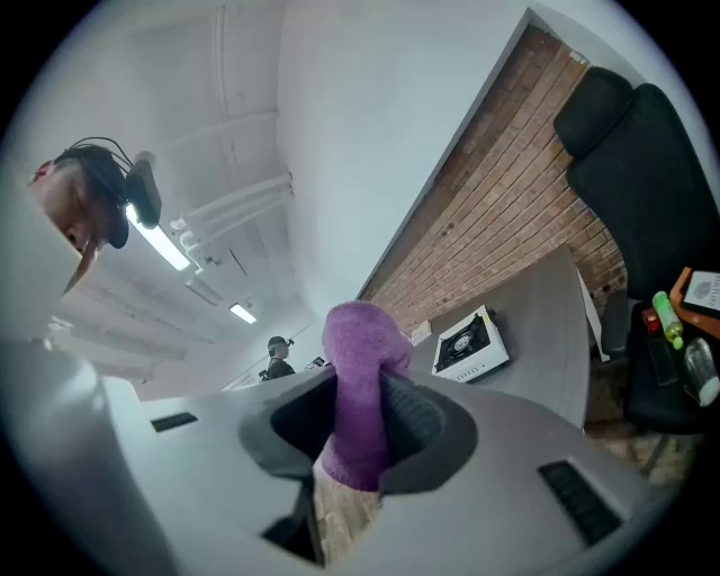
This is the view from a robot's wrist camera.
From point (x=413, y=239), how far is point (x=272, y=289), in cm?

369.4 cm.

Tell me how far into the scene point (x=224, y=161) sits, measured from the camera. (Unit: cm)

122.9 cm.

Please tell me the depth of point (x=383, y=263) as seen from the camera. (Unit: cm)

155.4 cm.

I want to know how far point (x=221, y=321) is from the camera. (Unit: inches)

135.5 in.

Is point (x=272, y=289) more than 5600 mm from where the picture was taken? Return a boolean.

False

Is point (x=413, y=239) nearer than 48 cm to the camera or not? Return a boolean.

False

